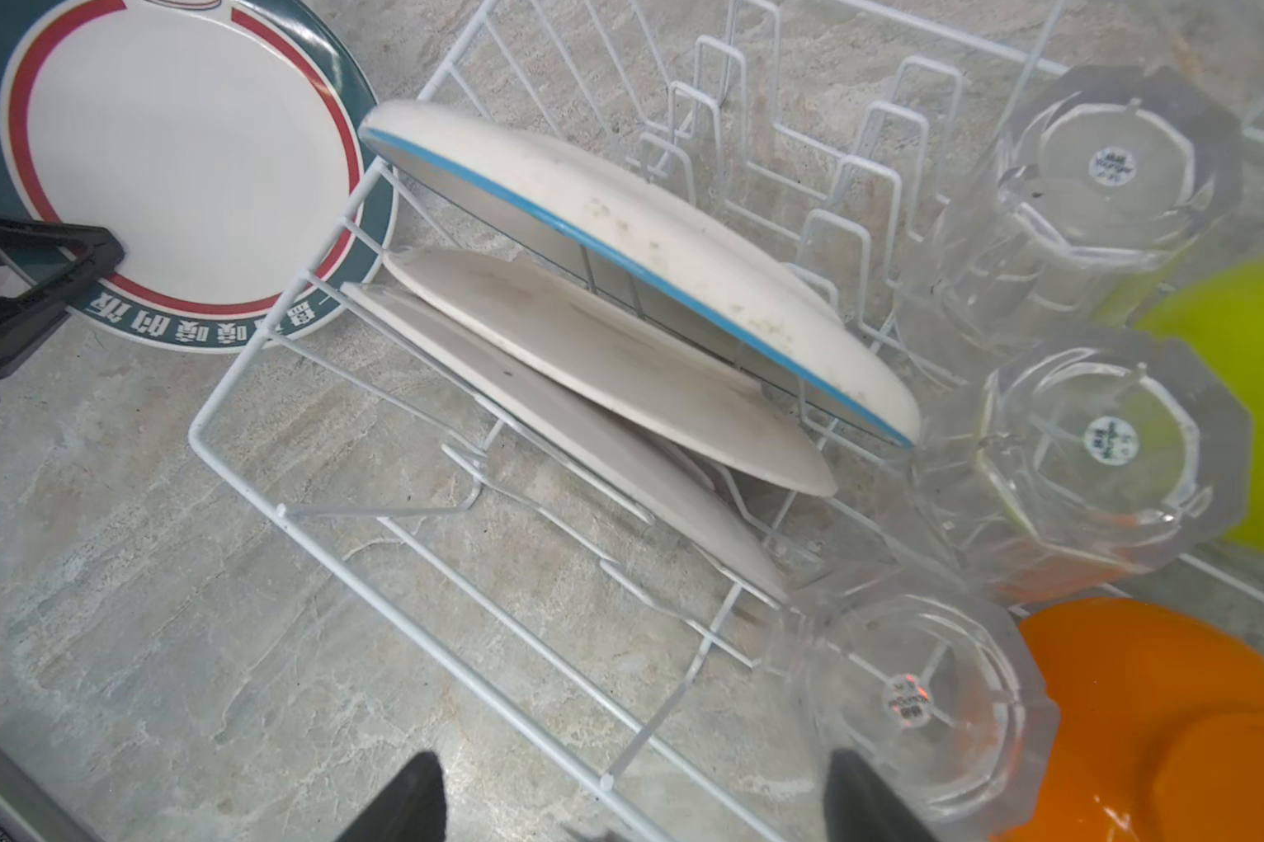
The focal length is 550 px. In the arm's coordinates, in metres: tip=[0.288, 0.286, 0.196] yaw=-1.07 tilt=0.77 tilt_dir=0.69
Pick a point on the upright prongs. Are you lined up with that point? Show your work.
Upright prongs: at (844, 228)
Going straight down, the gripper lands at: (698, 690)
Offset right in the picture: about 0.090 m
Offset up in the picture: about 0.222 m
Picture right, in the arm's axes = (cos(yaw), sin(yaw)) = (cos(-1.07), sin(-1.07)) = (0.480, -0.877)
Picture up, in the arm's axes = (-sin(yaw), cos(yaw)) = (0.877, 0.480)
Move = offset right * picture right + offset up * picture up = 0.090 * (0.480, -0.877) + 0.222 * (0.877, 0.480) = (0.238, 0.028) m
New position = tip + move = (0.288, 0.286) + (0.238, 0.028) = (0.526, 0.314) m
Length of the move = sqrt(0.238^2 + 0.028^2) = 0.240 m
Lined up (within 0.02 m)? 0.240 >= 0.02, so no
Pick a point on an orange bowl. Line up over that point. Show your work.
Orange bowl: at (1197, 787)
Going straight down, the gripper lands at: (698, 690)
Offset right in the picture: about 0.148 m
Offset up in the picture: about -0.017 m
Picture right, in the arm's axes = (cos(yaw), sin(yaw)) = (cos(-1.07), sin(-1.07)) = (0.480, -0.877)
Picture up, in the arm's axes = (-sin(yaw), cos(yaw)) = (0.877, 0.480)
Move = offset right * picture right + offset up * picture up = 0.148 * (0.480, -0.877) + (-0.017) * (0.877, 0.480) = (0.056, -0.138) m
New position = tip + move = (0.288, 0.286) + (0.056, -0.138) = (0.344, 0.148) m
Length of the move = sqrt(0.056^2 + (-0.138)^2) = 0.149 m
Lined up before the move (within 0.02 m)? 0.149 >= 0.02, so no
